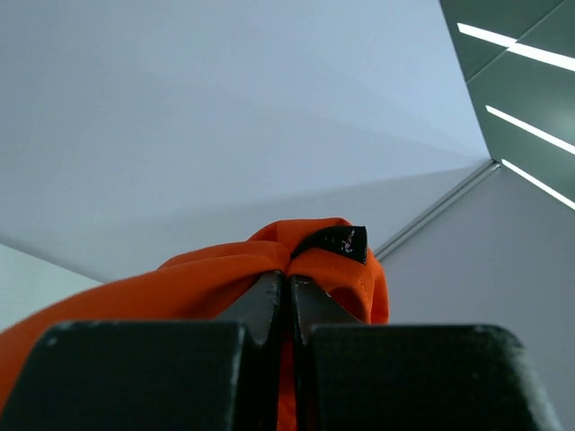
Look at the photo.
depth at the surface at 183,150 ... 668 mm
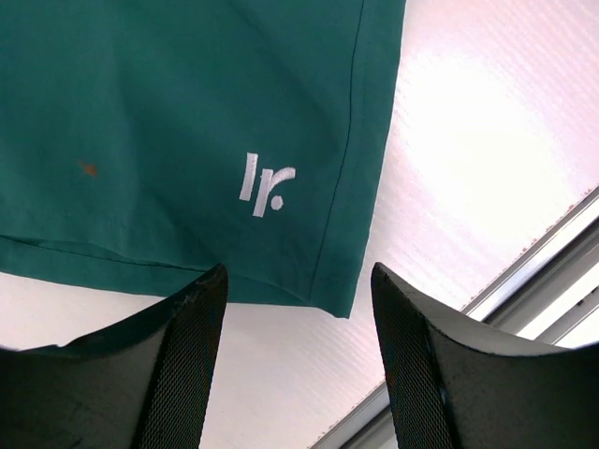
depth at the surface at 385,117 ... 178 mm
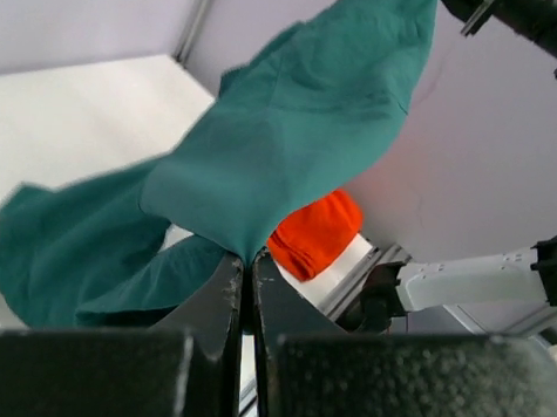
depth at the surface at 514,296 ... 648 mm
